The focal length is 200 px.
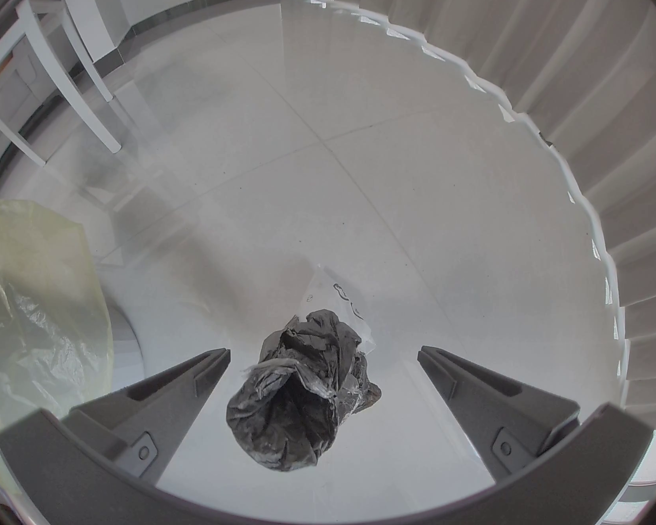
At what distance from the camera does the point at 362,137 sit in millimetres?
328

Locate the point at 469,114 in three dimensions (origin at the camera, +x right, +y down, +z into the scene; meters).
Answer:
(0.384, -0.388, 0.401)

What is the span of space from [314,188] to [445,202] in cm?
21.9

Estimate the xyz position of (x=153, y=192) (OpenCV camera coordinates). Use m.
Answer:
(-0.294, -0.113, 0.265)

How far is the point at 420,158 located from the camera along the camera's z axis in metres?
0.329

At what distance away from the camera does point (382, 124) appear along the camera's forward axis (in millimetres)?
343

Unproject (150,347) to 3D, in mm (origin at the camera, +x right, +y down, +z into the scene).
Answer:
(-239, 119, 211)

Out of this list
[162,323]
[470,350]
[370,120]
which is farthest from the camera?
[370,120]

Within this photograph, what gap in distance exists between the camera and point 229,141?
0.302 metres

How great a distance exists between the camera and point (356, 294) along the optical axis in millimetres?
258

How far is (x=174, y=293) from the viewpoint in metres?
0.234

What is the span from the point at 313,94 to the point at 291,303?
0.417 m

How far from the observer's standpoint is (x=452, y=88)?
432 millimetres

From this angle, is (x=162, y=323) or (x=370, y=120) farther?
(x=370, y=120)

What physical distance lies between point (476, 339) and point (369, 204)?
258 mm

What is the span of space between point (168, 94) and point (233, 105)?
23.8cm

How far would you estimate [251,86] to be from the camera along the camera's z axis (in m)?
0.349

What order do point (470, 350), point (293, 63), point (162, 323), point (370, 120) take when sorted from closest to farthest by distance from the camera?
point (162, 323) → point (470, 350) → point (370, 120) → point (293, 63)

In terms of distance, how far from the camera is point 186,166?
28.2 cm

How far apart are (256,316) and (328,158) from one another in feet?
0.854

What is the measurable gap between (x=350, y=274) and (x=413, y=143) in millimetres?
287

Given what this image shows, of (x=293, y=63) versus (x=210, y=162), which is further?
(x=293, y=63)
